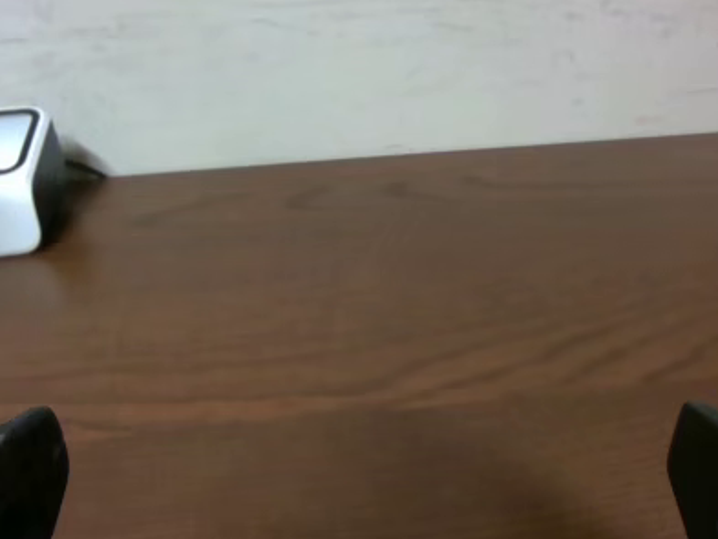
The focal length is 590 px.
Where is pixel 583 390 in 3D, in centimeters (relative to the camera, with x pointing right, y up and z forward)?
(12.1, -6.5, 32.0)

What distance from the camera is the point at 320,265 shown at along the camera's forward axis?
1.430ft

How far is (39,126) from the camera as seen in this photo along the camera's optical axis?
484 mm

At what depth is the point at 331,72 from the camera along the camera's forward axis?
0.547m

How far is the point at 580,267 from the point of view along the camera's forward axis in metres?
0.417

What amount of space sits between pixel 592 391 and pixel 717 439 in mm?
245

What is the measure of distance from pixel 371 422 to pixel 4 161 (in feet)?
1.195

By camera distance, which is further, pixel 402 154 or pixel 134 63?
pixel 402 154

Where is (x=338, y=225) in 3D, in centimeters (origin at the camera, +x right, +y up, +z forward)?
(-1.6, 3.6, 48.4)

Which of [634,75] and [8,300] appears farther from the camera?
[634,75]

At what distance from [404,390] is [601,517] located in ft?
0.375

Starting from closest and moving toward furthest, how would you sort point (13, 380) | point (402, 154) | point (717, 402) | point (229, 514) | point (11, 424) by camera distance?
1. point (11, 424)
2. point (229, 514)
3. point (717, 402)
4. point (13, 380)
5. point (402, 154)

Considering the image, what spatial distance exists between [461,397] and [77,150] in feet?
1.485

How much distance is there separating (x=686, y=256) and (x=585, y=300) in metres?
0.097

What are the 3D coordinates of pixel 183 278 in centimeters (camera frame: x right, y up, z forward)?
(-12.7, -0.6, 43.1)

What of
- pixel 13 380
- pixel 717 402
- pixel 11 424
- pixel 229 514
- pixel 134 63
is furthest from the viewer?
pixel 134 63

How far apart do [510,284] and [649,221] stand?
148mm

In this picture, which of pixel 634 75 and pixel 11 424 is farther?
pixel 634 75

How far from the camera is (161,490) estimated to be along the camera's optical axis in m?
0.282

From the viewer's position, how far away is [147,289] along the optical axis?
422 mm

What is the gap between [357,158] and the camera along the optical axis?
0.595 m

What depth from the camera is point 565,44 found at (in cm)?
54.8

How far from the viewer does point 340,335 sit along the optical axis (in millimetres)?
369
